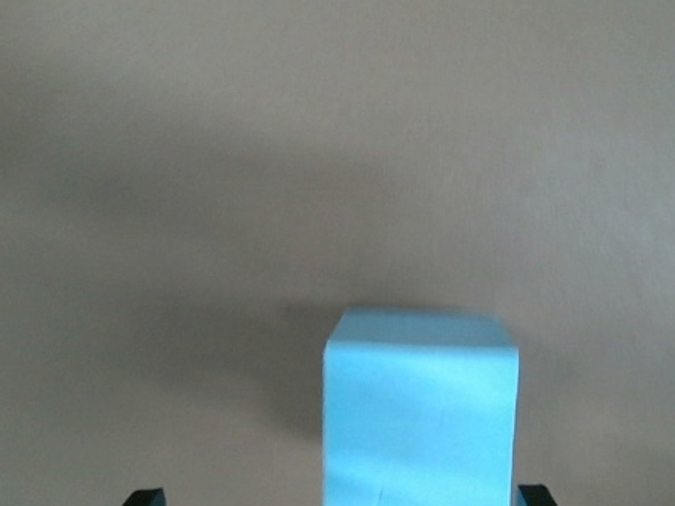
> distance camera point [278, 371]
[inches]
9.9 inches
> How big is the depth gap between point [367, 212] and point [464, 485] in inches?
2.1 inches
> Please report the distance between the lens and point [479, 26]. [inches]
8.9 inches
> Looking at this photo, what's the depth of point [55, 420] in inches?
10.4 inches
